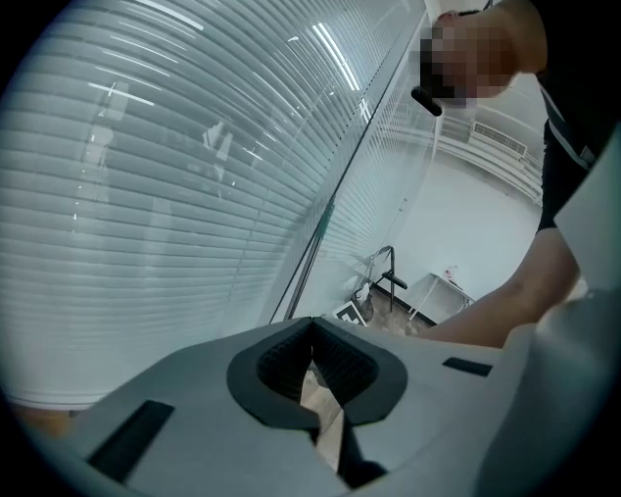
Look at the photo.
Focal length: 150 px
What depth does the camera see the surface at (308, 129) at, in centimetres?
23.5 centimetres
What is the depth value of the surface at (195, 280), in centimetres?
22.6 centimetres
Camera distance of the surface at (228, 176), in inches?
7.4 inches
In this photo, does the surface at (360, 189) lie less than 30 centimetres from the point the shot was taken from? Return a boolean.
false
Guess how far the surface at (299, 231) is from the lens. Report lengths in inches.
14.6 inches
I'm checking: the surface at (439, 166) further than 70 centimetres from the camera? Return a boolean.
true
